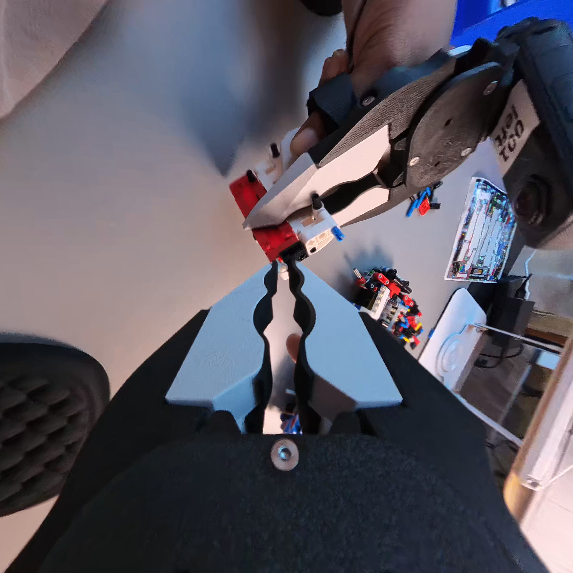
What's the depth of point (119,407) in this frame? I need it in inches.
approx. 2.4 in
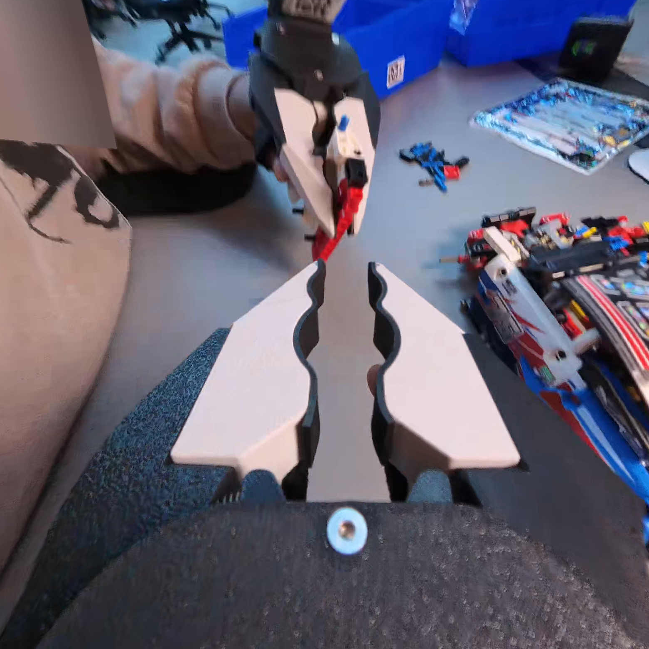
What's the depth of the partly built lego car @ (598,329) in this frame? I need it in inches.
approx. 6.2 in
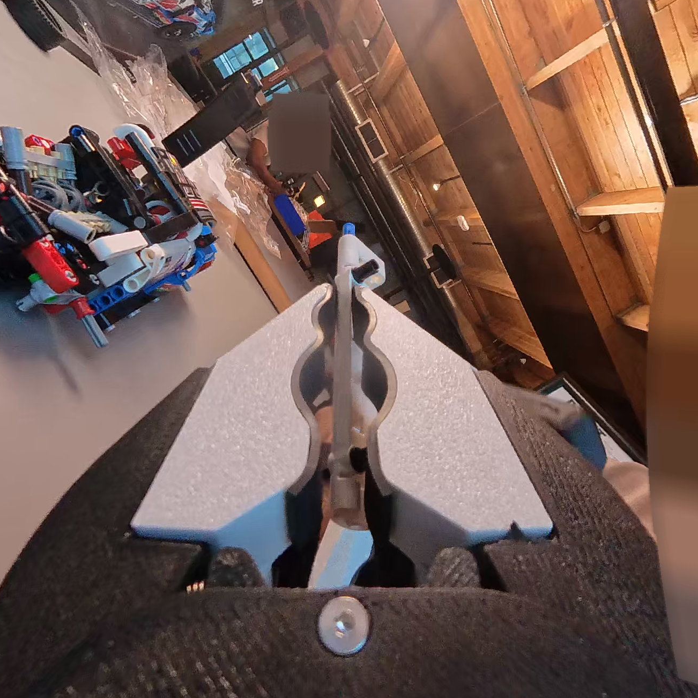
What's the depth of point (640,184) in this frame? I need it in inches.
approx. 139.9 in
